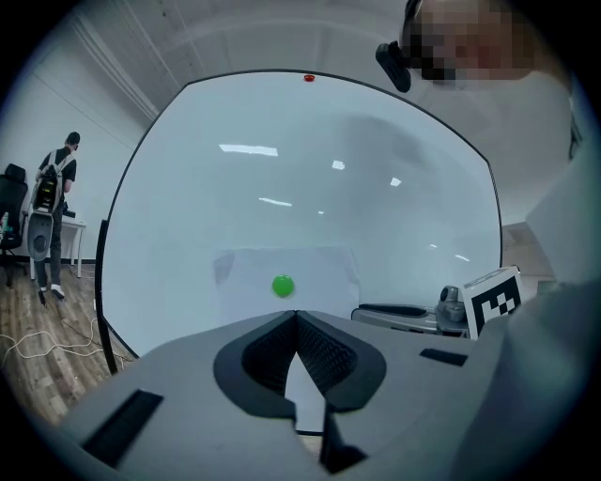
Now find how far the green magnet at (283, 286) is from pixel (408, 143). No need to be exact. -> The estimated distance from the green magnet at (283, 286) to pixel (408, 143) is 37 centimeters.
Do you have the sheet in sight? -> Yes.
